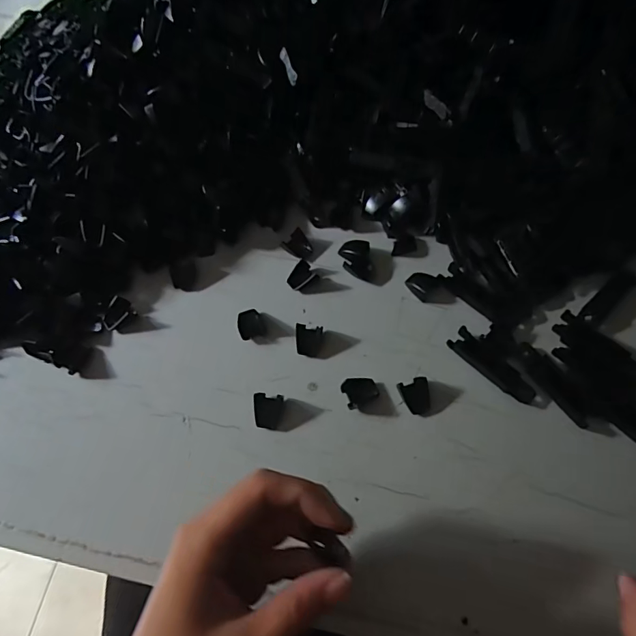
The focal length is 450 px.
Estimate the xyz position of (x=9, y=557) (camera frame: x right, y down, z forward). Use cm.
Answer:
(-53.8, 41.8, 78.0)

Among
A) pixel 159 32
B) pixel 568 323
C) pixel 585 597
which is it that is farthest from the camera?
pixel 159 32

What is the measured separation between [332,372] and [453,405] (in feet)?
0.28

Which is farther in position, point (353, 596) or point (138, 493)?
point (138, 493)

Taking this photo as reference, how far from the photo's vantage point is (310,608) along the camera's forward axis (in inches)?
7.42

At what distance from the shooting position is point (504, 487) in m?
0.28

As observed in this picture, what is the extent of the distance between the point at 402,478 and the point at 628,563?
12.9 centimetres

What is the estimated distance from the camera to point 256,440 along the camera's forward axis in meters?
0.29

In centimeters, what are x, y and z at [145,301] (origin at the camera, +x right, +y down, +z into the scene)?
(-13.3, -1.3, 34.4)

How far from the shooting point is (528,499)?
0.902ft

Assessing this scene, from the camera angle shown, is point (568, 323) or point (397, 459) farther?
point (568, 323)

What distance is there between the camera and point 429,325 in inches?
12.98

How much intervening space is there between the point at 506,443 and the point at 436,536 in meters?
0.07

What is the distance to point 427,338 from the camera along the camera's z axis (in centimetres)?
32.4

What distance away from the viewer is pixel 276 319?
13.16 inches

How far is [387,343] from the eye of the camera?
32.5cm

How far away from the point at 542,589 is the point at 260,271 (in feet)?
0.91

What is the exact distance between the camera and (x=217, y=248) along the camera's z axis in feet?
1.21

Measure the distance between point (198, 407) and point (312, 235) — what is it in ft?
0.53

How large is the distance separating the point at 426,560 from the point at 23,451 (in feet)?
0.87

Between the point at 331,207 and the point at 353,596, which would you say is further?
the point at 331,207

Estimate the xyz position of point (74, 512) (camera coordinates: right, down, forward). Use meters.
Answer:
(-0.153, 0.122, 0.280)

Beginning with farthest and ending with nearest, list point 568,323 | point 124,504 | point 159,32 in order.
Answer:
point 159,32 → point 568,323 → point 124,504
